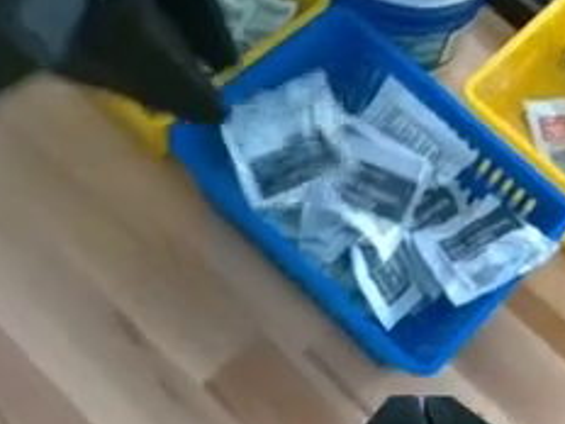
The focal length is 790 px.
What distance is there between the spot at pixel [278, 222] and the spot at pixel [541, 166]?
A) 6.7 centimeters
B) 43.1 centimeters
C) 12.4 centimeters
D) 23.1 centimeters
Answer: C
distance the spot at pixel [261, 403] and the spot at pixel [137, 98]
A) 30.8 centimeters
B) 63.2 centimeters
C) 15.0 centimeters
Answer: C
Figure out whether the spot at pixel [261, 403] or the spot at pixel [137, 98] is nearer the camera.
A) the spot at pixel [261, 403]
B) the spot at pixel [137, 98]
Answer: B
